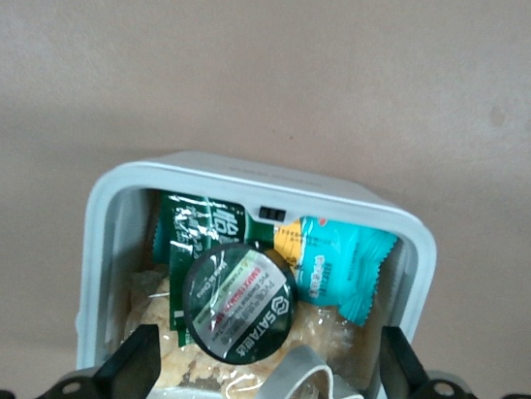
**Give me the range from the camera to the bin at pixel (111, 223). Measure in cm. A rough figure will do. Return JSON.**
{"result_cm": 15}

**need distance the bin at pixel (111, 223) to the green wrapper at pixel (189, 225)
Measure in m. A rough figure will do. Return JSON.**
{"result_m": 0.03}

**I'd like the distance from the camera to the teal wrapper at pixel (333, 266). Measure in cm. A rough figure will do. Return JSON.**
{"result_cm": 17}

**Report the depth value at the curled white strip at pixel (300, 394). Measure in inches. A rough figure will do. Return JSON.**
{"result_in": 7}

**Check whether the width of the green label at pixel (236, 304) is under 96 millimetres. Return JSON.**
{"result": true}

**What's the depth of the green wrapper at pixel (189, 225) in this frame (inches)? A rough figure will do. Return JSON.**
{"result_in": 7}

